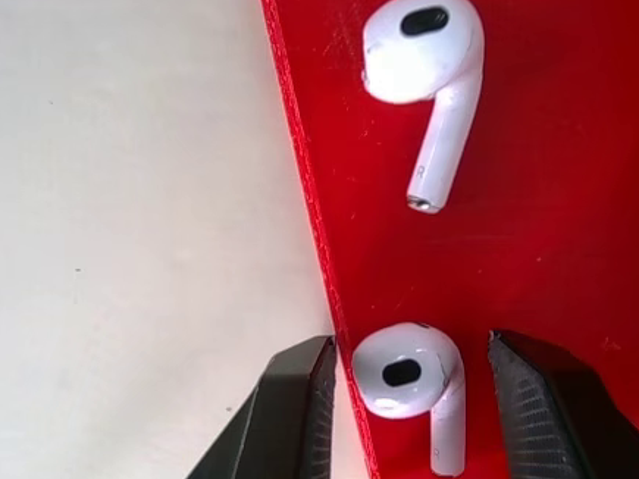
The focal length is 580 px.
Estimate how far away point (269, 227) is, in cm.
10.3
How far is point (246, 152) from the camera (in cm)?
10.0
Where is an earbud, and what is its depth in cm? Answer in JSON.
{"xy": [425, 38], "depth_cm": 7.8}
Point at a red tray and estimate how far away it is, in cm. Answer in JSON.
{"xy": [601, 231], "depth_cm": 10.0}
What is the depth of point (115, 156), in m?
0.100
